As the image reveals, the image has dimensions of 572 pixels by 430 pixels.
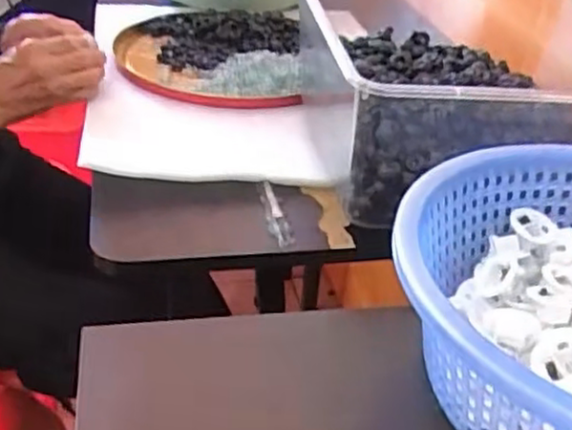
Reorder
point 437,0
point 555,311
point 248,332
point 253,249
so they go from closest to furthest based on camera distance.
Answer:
point 555,311 → point 248,332 → point 253,249 → point 437,0

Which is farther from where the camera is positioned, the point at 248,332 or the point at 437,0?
the point at 437,0

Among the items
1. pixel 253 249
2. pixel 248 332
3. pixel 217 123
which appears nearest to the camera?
pixel 248 332

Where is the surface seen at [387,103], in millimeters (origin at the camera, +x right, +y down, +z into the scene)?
(85, -93, 605)

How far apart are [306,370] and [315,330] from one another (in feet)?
0.092

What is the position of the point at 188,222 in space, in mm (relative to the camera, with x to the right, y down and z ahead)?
(-83, 6, 611)

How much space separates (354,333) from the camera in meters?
0.503

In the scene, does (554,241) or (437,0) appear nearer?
(554,241)

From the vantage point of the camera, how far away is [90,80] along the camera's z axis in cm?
74.1

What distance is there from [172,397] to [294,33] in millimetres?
543

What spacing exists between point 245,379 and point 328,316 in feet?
0.235

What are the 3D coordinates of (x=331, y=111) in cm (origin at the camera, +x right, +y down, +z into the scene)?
(4.9, -11.0, 76.4)

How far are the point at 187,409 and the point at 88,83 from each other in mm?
389

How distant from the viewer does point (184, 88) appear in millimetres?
784

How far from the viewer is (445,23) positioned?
1155mm

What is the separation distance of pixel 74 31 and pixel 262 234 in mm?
325

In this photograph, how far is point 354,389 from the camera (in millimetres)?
498

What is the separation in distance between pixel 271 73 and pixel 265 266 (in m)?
0.296

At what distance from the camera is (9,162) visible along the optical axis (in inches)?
37.98

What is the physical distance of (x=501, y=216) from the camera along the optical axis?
0.525 m

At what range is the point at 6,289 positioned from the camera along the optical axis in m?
0.825

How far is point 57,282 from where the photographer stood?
2.789ft

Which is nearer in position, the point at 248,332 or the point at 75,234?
the point at 248,332
